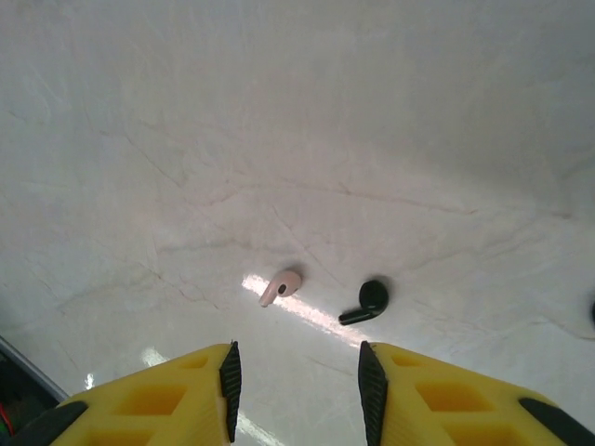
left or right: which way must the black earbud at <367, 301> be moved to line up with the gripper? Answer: left
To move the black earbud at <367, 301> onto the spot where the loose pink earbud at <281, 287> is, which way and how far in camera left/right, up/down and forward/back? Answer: left: 4.4 cm, up: 0.4 cm and forward: 1.8 cm
